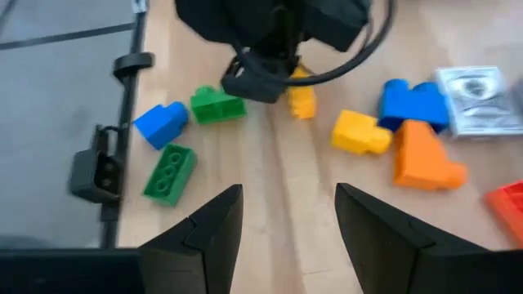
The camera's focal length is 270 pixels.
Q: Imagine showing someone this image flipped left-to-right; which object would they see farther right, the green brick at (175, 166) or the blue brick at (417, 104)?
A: the green brick
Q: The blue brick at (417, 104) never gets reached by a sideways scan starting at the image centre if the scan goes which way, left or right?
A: left
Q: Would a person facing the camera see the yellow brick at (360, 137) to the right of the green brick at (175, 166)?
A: no
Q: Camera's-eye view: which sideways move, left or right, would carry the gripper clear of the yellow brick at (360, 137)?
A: left
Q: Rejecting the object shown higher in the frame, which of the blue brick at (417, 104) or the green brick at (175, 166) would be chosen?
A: the green brick
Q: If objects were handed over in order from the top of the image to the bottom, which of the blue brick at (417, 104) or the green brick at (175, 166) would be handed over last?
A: the green brick
